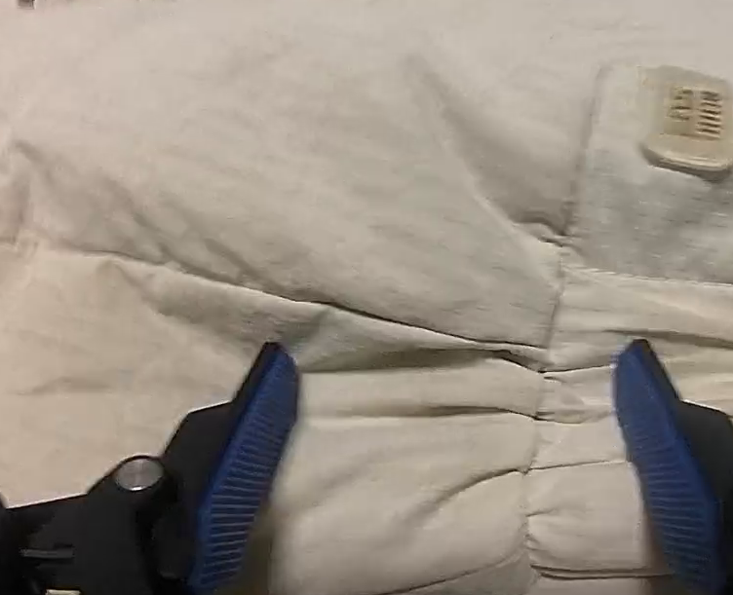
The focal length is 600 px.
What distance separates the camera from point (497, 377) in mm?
106

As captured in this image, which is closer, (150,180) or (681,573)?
(681,573)

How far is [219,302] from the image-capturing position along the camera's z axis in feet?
0.361

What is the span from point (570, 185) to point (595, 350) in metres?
0.032

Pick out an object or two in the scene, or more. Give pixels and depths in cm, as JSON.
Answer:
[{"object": "gathered cuff", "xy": [578, 395], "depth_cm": 10.4}]

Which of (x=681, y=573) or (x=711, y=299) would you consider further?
(x=711, y=299)

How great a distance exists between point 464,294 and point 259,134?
0.049 m

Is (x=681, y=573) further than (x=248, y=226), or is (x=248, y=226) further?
(x=248, y=226)

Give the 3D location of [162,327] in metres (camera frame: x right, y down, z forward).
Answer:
(-0.040, 0.007, 0.112)

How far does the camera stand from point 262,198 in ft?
0.354

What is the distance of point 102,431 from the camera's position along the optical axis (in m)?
0.108

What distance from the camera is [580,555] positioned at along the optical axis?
0.093 meters

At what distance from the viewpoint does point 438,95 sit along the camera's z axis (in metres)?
0.110

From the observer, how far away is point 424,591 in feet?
0.321

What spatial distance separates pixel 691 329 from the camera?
0.344ft

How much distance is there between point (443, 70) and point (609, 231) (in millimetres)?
46

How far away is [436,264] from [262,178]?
0.036 m

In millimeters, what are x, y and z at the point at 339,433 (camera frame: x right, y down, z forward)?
(-5, 25, 106)
